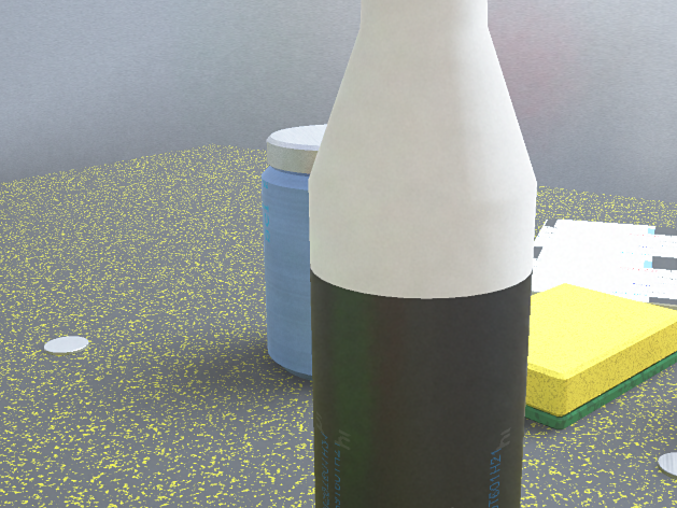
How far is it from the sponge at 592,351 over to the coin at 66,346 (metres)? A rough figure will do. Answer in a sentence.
Going straight from the sponge at 592,351 to the coin at 66,346 covers 0.28 m.
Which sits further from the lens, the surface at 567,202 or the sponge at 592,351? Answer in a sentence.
Of the pair the sponge at 592,351 and the surface at 567,202, the one farther out is the surface at 567,202.
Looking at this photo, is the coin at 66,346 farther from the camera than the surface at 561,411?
Yes
